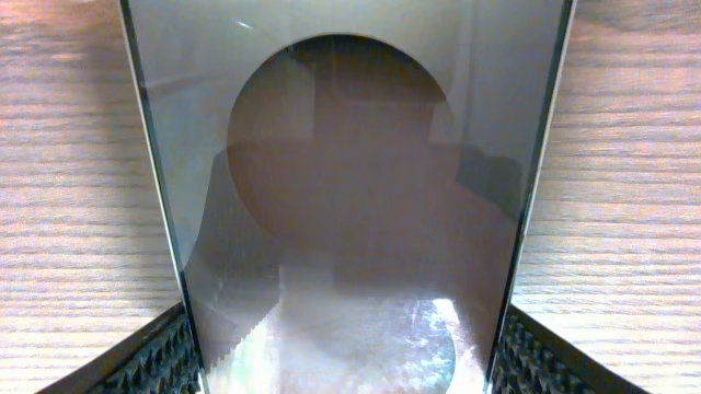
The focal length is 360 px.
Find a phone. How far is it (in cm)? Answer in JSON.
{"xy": [346, 116], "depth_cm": 7.2}
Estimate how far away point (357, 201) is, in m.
0.08
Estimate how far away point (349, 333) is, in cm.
8.8
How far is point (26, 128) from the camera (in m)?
0.08
